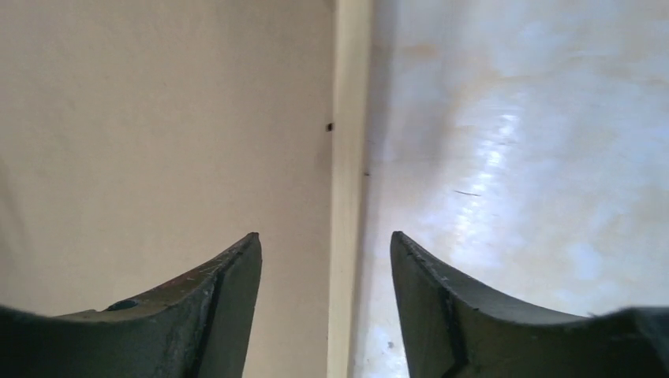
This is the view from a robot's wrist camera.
In camera coordinates, point x=185, y=291 has a depth of 8.2 cm.
The actual distance between point x=176, y=28 and point x=209, y=164 is close to 7.9 cm.
Of the pair point x=176, y=28 and point x=179, y=183, the one farther out is point x=179, y=183.
With point x=463, y=344 set to zero depth, point x=209, y=164 sits at 14.9 cm.
Point x=463, y=344 and point x=161, y=112 are 21.0 cm apart.
The camera depth at point x=161, y=112 is 20.9 cm.
Going straight from point x=185, y=291 to point x=237, y=307 covers 2.7 cm.
In this image, the depth of point x=237, y=307 is roughly 10.5 cm.
